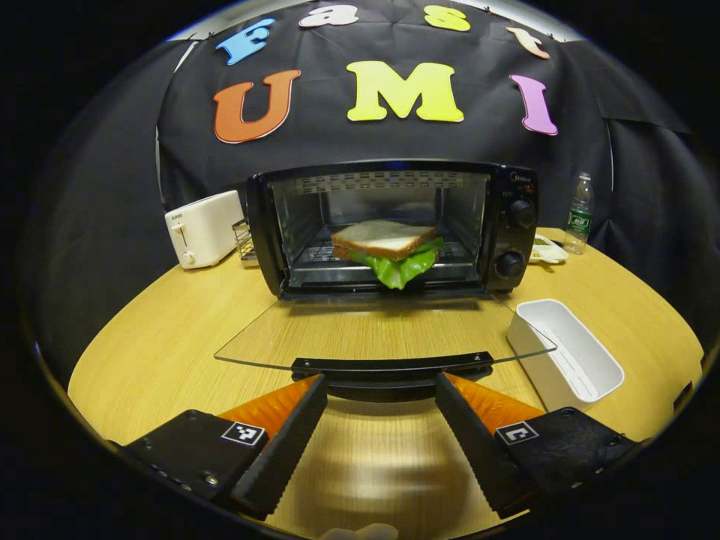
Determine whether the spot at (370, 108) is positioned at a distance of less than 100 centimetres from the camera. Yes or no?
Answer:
yes
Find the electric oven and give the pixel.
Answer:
(514, 235)
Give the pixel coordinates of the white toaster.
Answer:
(202, 228)
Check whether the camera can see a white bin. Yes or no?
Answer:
yes
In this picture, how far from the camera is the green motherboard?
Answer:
no green motherboard visible
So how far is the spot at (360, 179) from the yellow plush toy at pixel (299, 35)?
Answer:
yellow plush toy not visible
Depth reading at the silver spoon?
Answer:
not in the image
